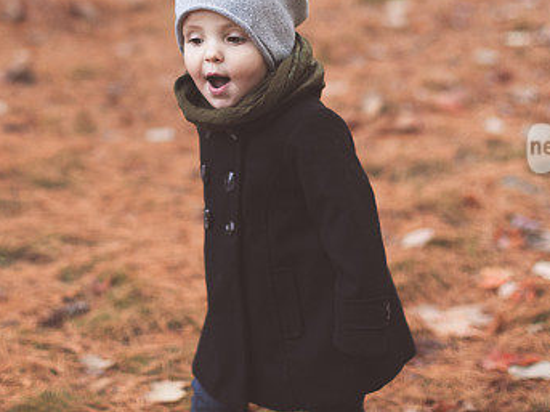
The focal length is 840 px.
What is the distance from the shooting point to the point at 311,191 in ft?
6.79

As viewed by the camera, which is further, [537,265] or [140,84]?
[140,84]

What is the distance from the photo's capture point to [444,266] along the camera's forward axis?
3.70 metres

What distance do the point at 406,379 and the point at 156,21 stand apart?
145 inches

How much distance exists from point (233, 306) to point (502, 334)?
5.00 feet

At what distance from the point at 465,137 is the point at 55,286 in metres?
2.44

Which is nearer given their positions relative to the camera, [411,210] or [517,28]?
[411,210]

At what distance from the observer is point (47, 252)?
3752mm

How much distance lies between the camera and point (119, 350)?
10.6 feet

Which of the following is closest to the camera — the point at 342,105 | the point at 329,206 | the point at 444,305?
the point at 329,206

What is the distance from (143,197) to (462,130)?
1.87 meters

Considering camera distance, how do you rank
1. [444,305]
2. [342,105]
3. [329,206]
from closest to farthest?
1. [329,206]
2. [444,305]
3. [342,105]

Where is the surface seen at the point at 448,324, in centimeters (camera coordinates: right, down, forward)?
(68, 46, 340)

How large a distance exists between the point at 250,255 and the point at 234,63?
50cm

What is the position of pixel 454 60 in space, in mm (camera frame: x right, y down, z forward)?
(1193, -974, 5601)

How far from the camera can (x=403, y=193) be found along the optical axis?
166 inches

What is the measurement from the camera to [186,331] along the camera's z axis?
3.36 m

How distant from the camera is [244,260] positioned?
218cm

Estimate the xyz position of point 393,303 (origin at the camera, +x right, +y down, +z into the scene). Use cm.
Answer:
(31, 25, 223)

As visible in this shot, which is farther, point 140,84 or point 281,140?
point 140,84

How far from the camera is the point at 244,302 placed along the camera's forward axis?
2.20m

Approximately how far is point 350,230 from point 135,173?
2.59 meters

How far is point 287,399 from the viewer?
2231 millimetres
